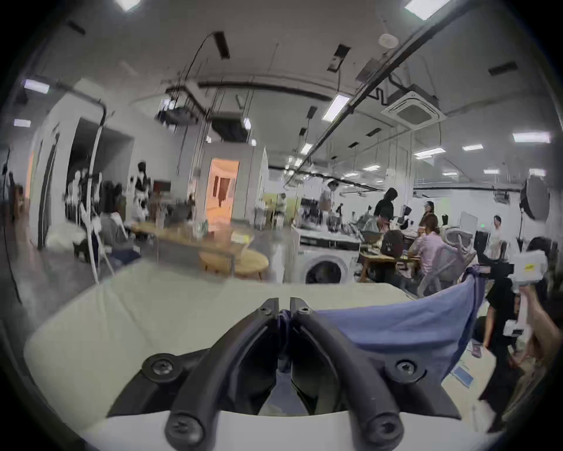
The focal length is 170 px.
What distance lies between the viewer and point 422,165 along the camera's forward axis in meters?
5.519

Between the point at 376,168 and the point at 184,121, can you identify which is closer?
the point at 184,121

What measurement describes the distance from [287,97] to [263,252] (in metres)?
5.770

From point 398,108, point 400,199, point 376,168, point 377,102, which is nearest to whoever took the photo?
point 398,108

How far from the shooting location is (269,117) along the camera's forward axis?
21.554 ft

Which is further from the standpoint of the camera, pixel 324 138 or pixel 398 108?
pixel 324 138

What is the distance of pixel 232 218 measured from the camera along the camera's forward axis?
240.16 inches

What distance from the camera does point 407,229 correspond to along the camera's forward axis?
3537 millimetres

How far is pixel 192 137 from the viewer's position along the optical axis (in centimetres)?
482.2

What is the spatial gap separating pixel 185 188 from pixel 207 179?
3.199 ft

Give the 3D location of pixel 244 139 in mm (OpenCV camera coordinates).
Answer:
(-1390, -3179, 5555)

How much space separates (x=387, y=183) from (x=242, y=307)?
734.9 centimetres

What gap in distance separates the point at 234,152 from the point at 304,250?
5.624 meters

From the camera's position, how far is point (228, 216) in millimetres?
6113

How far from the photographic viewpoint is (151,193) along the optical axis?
12.606 feet

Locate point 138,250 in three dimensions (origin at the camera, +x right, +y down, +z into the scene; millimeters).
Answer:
(-1526, 256, 1347)

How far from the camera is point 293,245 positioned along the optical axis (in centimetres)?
151.4

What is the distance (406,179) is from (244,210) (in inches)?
261.83

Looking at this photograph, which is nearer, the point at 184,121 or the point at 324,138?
the point at 184,121

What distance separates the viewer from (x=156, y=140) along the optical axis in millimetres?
3687

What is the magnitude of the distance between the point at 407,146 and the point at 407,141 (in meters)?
0.211

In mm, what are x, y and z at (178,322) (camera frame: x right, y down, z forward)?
(-412, 383, 512)

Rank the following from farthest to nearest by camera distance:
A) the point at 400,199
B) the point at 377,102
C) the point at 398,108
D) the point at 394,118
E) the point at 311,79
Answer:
1. the point at 400,199
2. the point at 377,102
3. the point at 311,79
4. the point at 394,118
5. the point at 398,108
